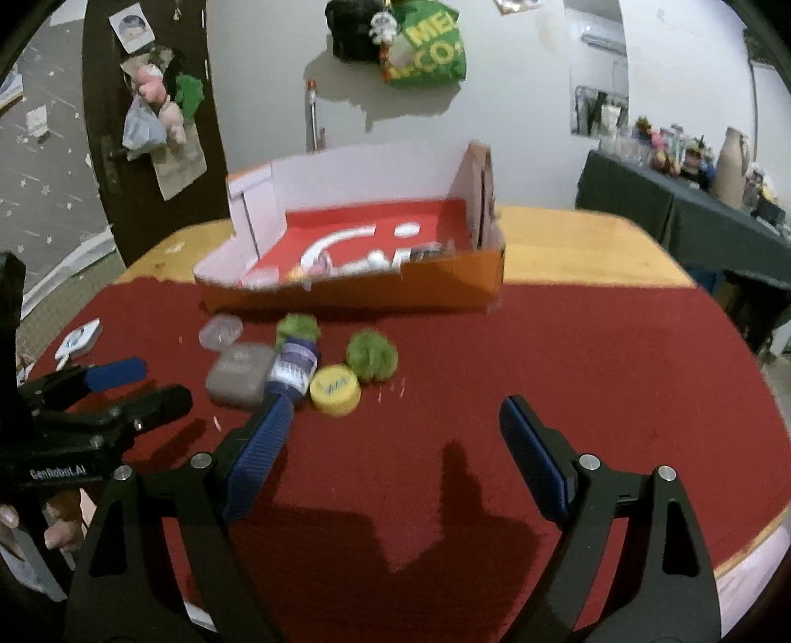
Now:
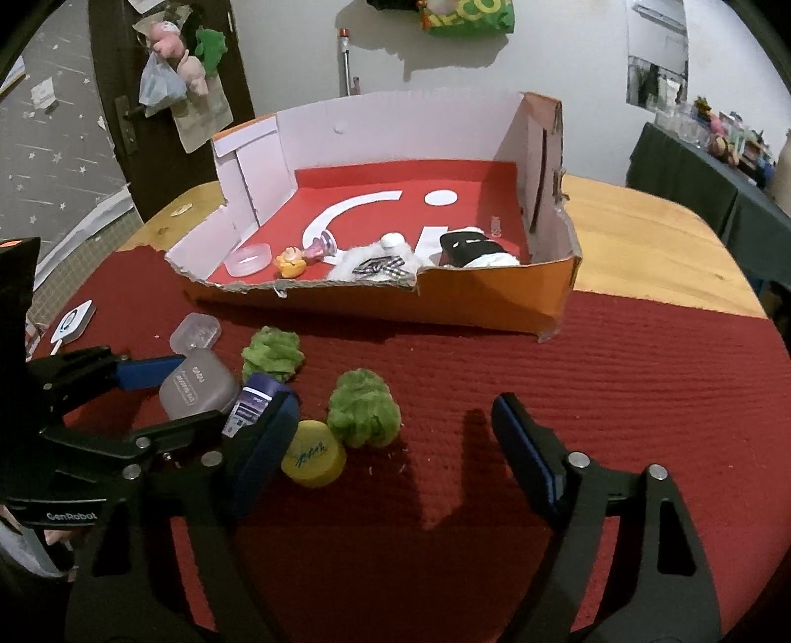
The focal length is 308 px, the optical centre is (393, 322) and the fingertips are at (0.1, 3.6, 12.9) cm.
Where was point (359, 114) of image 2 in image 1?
[336, 164]
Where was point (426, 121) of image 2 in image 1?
[393, 170]
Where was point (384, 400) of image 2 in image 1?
[386, 345]
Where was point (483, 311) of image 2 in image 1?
[445, 292]
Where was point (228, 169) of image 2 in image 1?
[237, 207]
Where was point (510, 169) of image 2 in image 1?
[460, 204]
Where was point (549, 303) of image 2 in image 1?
[489, 283]
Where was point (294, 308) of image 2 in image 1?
[306, 305]
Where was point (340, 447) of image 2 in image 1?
[357, 381]
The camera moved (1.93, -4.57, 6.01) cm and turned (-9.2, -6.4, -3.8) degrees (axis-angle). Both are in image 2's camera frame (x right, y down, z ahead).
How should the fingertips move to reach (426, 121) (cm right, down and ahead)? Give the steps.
Match in image 1: (393, 170)
Lens distortion: too large to triangulate
Estimated depth: about 23.5 cm
Right of the camera: about 3.1 cm
Down from the camera: about -18.2 cm
From the fingertips = (right, down, depth) - fingertips = (3.1, -18.2, 23.5) - (0.1, 3.6, 12.9) = (3.0, -21.8, 10.6) cm
Between the fingers? no
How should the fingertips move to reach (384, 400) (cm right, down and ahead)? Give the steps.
Match in image 1: (386, 345)
Lens distortion: small
With the camera's turn undone = (386, 345) rotated by (9.2, 6.4, 3.8) degrees = (421, 296)
Parallax in y = 296 - 400 = -104 px
Pixels from centre = 296 - 322 = -26 px
Depth = (focal length * move down - pixels from centre * move ahead) / parallax = (308 * (-4.57) - (-26) * 6.01) / (-104) = (-1407.56 - (-156.26)) / (-104) = -1251.3 / (-104) = 12.0 cm
Right of the camera = (x - centre x) * depth / focal length = (384 - 393) * 12.0 / 308 = -0.4 cm
Down from the camera = (y - centre y) * depth / focal length = (400 - 322) * 12.0 / 308 = 3.0 cm
From the fingertips = (right, down, depth) - fingertips = (-0.4, 3.0, 12.0) - (0.1, 3.6, 12.9) = (-0.5, -0.6, -0.9) cm
Between the fingers? yes
